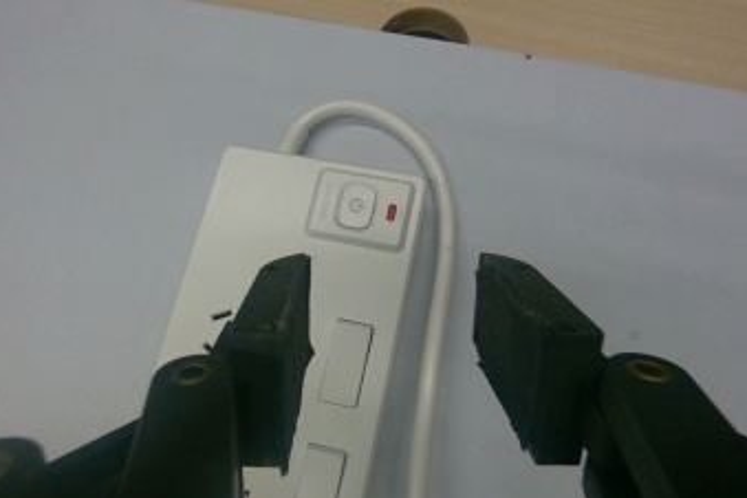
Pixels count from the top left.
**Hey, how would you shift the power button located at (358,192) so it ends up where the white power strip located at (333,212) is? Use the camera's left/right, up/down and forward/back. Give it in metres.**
left by 0.009, down by 0.008 and back by 0.001

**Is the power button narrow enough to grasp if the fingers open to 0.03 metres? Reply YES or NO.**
YES

